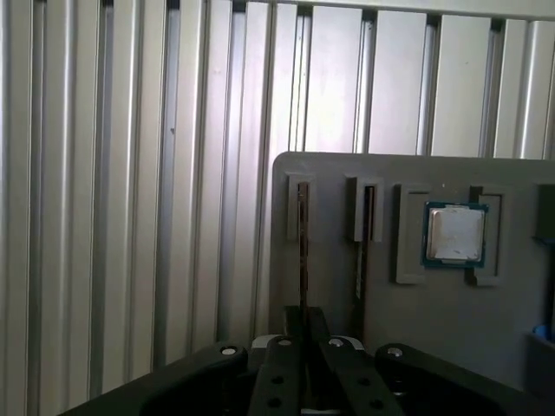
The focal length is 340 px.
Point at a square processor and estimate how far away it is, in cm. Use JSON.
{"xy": [453, 242], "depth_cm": 19.5}
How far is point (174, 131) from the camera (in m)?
0.21
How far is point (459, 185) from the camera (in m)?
0.20
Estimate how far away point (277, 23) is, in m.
0.21
